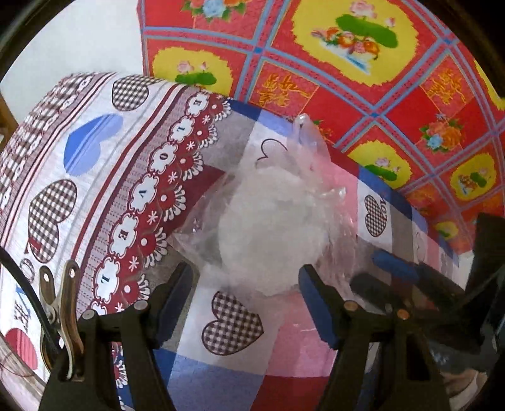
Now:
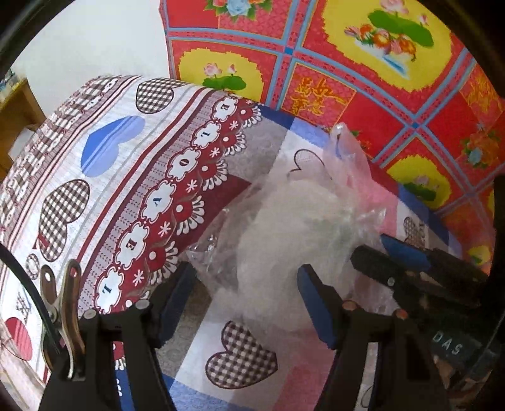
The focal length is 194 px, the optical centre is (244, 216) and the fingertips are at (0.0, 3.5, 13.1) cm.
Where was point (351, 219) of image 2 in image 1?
[315, 198]
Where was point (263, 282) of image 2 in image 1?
[242, 255]
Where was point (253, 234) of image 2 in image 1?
[230, 216]
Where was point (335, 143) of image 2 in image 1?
[298, 132]
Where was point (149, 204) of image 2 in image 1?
[136, 196]
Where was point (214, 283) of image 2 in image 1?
[201, 260]
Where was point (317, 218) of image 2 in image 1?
[285, 199]
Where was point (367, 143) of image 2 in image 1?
[328, 130]
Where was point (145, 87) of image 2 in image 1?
[120, 85]
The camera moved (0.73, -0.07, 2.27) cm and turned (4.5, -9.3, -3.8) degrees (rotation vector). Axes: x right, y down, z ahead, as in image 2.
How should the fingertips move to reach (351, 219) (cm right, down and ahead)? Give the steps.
In image 1: (315, 198)
Lens distortion: too large to triangulate
Estimated depth ≈ 13.8 cm
Right of the camera ≈ 8.6 cm
Down from the camera ≈ 0.3 cm
Offset = (right, down, depth) - fingertips = (8.6, 0.3, 13.8) - (0.0, 3.5, 13.1) = (8.6, -3.2, 0.7) cm
Would the fingertips close on that exact spot? no
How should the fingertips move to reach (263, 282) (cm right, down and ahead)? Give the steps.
In image 1: (242, 255)
Lens distortion: small
Corrected for the turn = (242, 255) rotated by (-4.5, 9.3, 3.8) degrees = (271, 273)
Shift in y = 273 - 282 = -9 px, too small to triangulate
Estimated depth ≈ 12.2 cm
Right of the camera ≈ 1.3 cm
Down from the camera ≈ 4.4 cm
Offset = (right, down, depth) - fingertips = (1.3, 4.4, 12.2) - (0.0, 3.5, 13.1) = (1.3, 0.9, -0.9) cm
Would the fingertips close on that exact spot? yes
